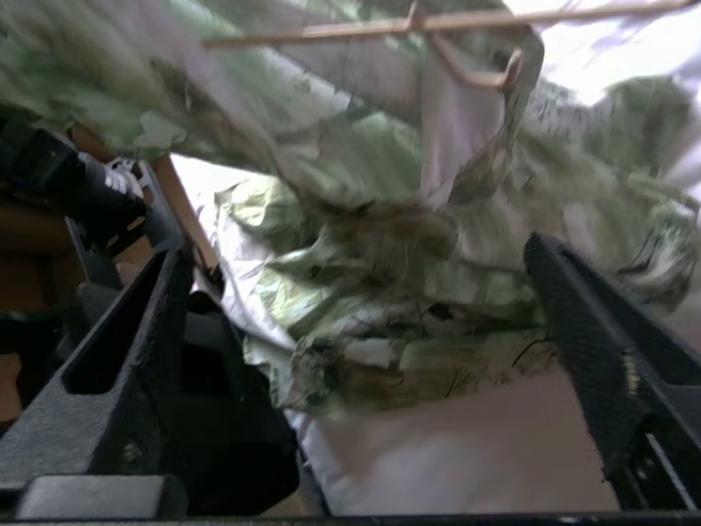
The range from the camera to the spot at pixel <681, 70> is 0.38 m.
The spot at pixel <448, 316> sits 0.41 m from the camera.
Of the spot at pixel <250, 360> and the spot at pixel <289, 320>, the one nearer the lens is the spot at pixel <289, 320>.
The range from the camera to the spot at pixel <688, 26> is 0.39 m.
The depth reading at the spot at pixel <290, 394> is 0.44 m.
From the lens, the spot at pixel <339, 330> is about 0.44 m away.
